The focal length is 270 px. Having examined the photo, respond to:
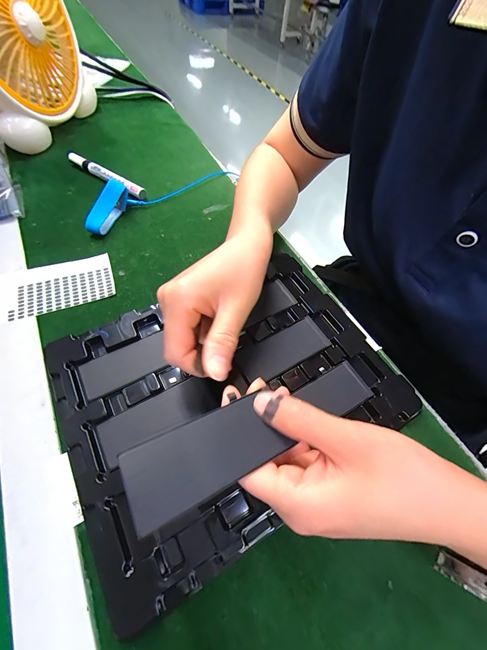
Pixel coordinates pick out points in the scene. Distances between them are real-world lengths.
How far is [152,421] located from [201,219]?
26.6cm

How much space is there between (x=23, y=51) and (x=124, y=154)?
0.500 feet

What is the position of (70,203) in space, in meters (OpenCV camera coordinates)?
(-0.233, -0.163, 0.357)

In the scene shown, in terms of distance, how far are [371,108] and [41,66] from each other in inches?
19.16

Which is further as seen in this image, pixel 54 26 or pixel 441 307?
pixel 54 26

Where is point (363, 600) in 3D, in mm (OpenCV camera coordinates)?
(79, 180, 174)

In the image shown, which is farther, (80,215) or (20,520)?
(80,215)

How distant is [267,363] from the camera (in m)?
0.26

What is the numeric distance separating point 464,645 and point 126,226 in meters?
0.47

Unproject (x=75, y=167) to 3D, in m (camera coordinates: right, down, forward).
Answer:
(-0.253, -0.236, 0.399)

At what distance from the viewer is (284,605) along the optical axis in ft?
0.56

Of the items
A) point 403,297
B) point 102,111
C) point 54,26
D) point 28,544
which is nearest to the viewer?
point 28,544

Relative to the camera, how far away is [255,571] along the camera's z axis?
17.9cm

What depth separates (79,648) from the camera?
0.15 metres

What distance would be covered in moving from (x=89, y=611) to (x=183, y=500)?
4.69 inches

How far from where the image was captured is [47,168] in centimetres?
39.8

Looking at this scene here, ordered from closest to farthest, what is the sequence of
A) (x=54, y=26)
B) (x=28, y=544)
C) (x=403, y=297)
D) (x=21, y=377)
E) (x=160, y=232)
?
(x=28, y=544) < (x=21, y=377) < (x=403, y=297) < (x=160, y=232) < (x=54, y=26)

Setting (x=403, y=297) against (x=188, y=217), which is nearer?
(x=403, y=297)

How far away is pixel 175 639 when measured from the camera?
161mm

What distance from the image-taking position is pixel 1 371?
0.759 ft

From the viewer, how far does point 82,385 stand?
0.749 ft

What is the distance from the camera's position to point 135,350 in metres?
0.25

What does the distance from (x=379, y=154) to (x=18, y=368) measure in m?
0.37
